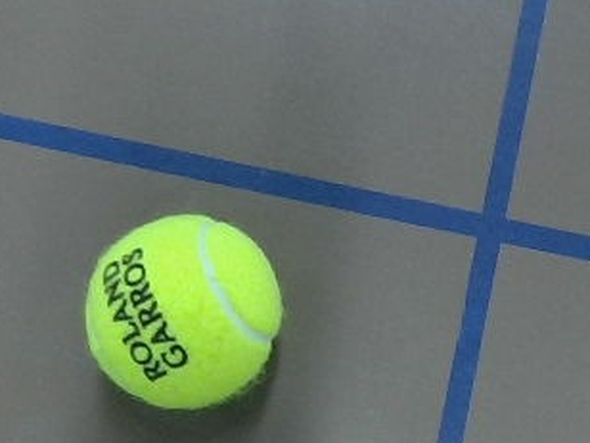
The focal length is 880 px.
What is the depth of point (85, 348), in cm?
35.6
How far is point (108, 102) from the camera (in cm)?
36.4
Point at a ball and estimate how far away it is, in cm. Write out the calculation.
Position in the image: (184, 292)
Endpoints: (87, 311), (282, 311)
Apparent size = 282 − 87 = 195 px
Real size ≈ 6.7 cm
Distance = focal length × real size ÷ apparent size = 880 × 6.7 ÷ 195 = 30.2 cm
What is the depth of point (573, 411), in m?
0.358
